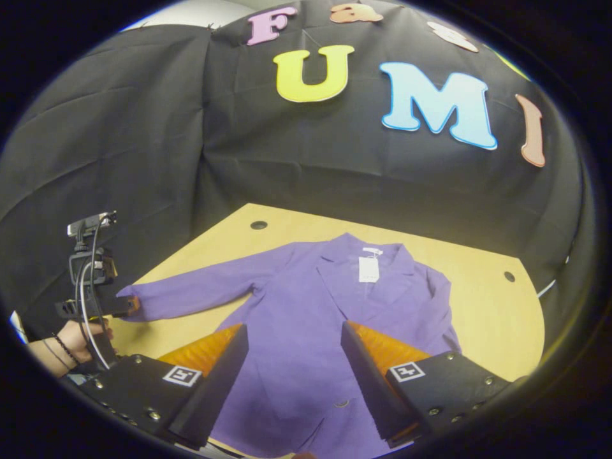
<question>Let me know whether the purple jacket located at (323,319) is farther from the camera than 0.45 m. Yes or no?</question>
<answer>No</answer>
